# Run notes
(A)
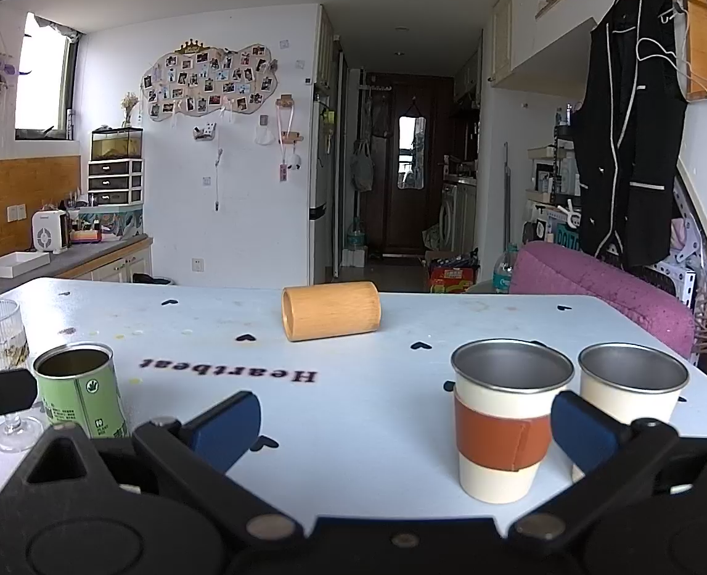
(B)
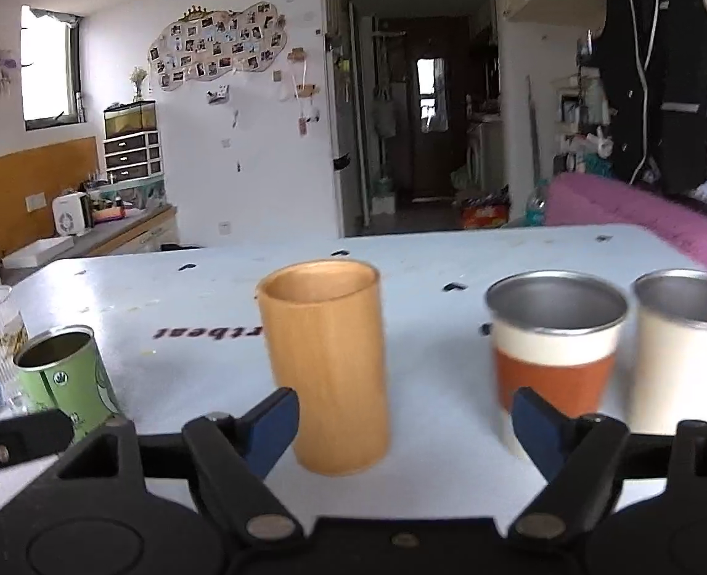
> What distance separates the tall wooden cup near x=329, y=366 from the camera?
around 23.6 centimeters
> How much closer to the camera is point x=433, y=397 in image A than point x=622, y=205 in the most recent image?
36.9 centimeters
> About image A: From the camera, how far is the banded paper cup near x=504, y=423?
around 26.0 centimeters
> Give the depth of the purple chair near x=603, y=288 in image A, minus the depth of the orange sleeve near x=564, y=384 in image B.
60.6 centimeters
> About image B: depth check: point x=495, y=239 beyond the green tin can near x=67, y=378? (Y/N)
Y
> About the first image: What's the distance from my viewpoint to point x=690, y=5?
around 57.7 centimeters
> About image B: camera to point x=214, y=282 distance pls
around 63.0 centimeters
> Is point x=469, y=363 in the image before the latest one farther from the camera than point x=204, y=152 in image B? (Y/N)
N
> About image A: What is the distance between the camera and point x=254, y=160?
around 257.2 centimeters
